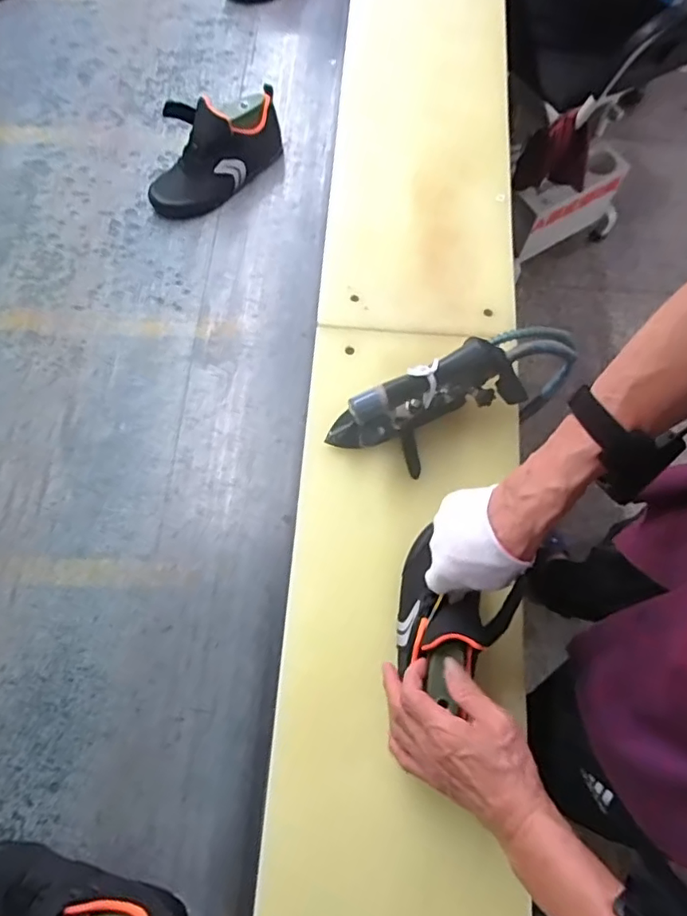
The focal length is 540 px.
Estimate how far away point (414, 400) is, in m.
0.580
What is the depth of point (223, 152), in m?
0.795
